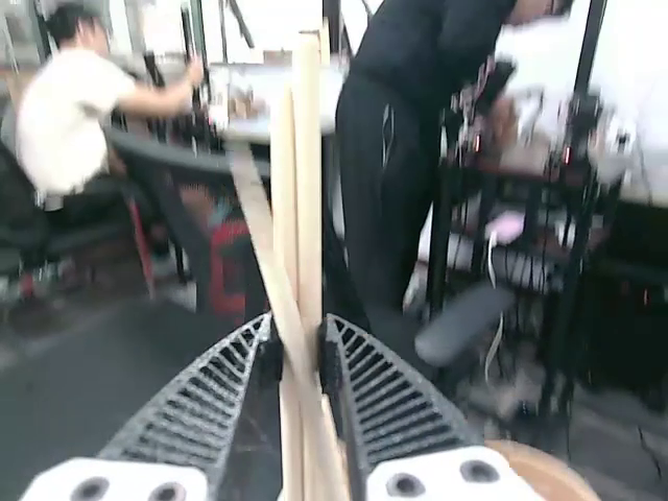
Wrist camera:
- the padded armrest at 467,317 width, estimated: 3 inches
